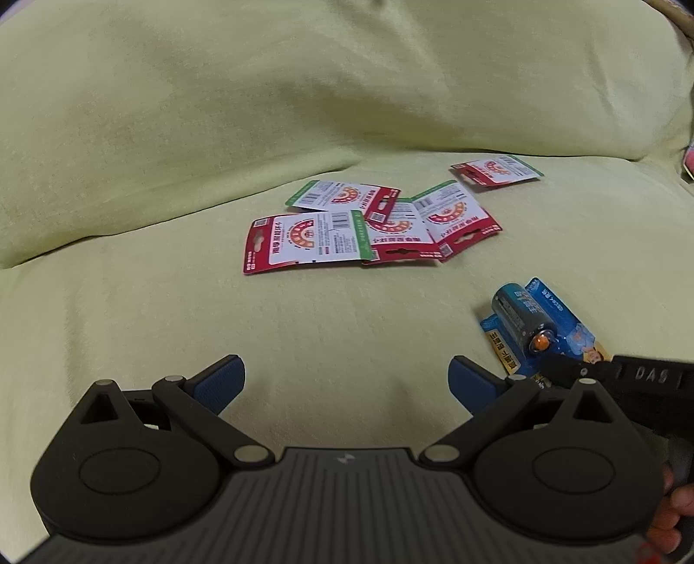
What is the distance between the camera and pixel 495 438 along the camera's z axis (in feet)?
0.222

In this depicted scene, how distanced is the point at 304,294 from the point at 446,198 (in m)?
0.205

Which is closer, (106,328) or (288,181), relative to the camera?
(106,328)

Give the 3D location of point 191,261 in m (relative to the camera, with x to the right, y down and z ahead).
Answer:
(-0.157, -0.021, 0.290)

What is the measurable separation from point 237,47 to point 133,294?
27.5 centimetres

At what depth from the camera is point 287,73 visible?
304 millimetres

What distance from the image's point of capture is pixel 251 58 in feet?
0.921

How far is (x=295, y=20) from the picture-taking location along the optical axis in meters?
0.272

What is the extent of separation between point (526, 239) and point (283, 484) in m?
0.329

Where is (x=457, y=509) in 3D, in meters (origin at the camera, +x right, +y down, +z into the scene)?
(0.017, 0.039, 0.045)

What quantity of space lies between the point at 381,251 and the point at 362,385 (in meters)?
0.122

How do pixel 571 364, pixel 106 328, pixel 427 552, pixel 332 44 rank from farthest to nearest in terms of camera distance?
1. pixel 332 44
2. pixel 106 328
3. pixel 571 364
4. pixel 427 552

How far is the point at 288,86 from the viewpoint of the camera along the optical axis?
314 mm

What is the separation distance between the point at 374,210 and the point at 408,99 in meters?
0.170

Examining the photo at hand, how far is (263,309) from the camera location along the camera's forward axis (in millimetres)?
247

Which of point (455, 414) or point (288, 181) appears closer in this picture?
point (455, 414)

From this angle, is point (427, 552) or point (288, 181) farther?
point (288, 181)

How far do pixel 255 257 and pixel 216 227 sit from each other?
8.7 centimetres

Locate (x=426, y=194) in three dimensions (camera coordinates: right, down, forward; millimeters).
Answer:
(83, -106, 376)

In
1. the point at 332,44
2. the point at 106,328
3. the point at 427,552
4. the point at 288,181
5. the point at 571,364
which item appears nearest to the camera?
the point at 427,552

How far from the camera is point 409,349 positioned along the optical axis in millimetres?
224

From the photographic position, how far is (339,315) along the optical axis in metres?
0.244

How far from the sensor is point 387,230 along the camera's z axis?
0.309m
